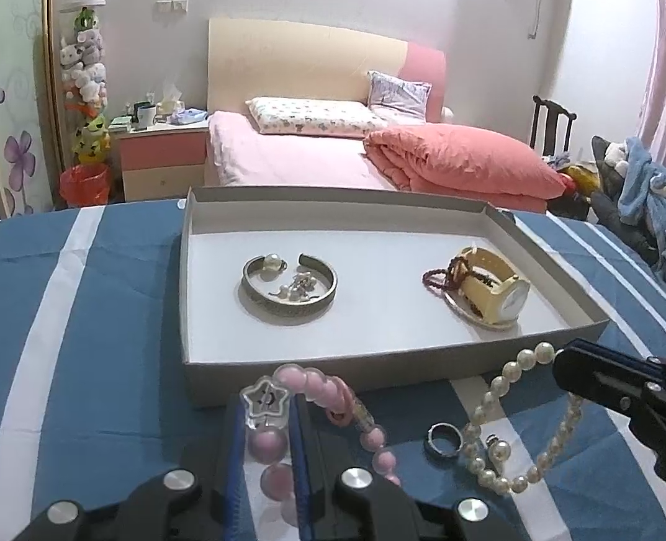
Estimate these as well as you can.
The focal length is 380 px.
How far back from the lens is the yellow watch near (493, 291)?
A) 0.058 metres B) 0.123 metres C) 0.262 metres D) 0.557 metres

C

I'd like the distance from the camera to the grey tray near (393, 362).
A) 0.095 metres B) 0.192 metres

B

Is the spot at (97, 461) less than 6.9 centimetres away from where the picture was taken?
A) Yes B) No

B

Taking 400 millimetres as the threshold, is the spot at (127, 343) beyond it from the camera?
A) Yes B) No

B

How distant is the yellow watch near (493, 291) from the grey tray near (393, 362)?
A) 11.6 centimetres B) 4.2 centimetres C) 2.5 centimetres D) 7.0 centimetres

A

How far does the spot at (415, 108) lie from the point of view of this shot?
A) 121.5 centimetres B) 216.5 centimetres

B

